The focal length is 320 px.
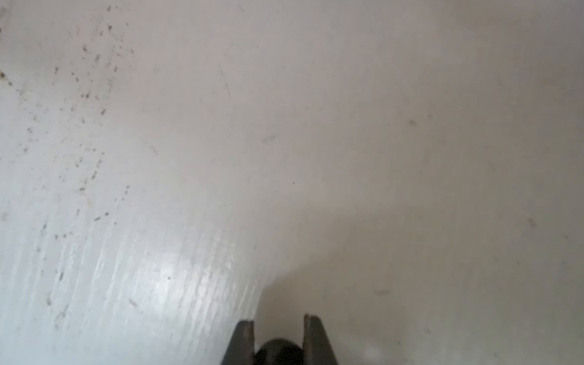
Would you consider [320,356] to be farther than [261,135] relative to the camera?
No

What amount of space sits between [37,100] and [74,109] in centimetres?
1.4

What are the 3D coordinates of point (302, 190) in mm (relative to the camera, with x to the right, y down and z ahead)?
(3, 2, 103)

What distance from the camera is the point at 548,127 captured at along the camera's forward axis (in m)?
0.10

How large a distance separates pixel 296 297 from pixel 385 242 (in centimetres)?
3.3

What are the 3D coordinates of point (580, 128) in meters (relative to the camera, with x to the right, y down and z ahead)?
(0.086, -0.016, 0.098)

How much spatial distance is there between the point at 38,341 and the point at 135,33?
105 mm

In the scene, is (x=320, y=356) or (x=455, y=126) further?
(x=455, y=126)

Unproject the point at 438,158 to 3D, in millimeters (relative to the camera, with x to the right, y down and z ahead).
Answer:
(45, -7, 100)

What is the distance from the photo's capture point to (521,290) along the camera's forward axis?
102mm

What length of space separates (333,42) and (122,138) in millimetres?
76

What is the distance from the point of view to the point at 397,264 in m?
0.10

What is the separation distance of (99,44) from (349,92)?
0.281ft

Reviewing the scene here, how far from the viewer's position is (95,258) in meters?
0.11

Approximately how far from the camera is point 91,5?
101 mm

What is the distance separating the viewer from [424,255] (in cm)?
10.3

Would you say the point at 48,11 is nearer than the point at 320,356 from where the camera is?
No

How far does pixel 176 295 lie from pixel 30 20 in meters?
0.10

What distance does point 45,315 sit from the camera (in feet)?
0.36

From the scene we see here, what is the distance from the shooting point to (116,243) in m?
0.11

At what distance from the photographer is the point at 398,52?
9.9 centimetres
